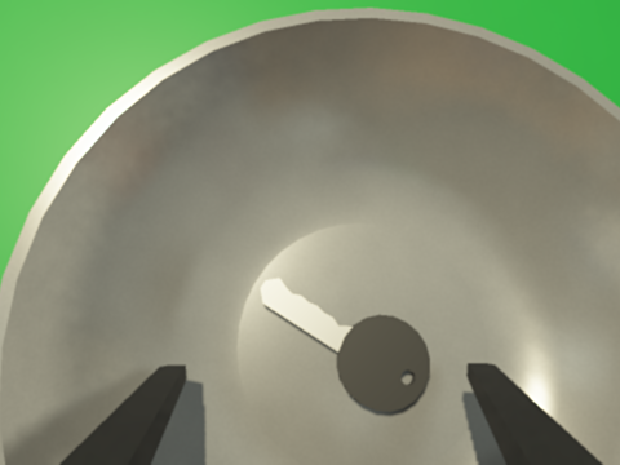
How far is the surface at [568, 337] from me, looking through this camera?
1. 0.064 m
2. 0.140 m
2. 0.140 m
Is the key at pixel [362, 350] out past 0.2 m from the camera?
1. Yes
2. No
2. No
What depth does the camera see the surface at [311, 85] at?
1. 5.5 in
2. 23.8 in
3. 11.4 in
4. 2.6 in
1. 5.5 in
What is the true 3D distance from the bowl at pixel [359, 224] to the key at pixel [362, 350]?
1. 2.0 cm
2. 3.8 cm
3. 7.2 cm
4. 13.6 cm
2. 3.8 cm
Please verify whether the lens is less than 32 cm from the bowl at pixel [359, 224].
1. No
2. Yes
2. Yes
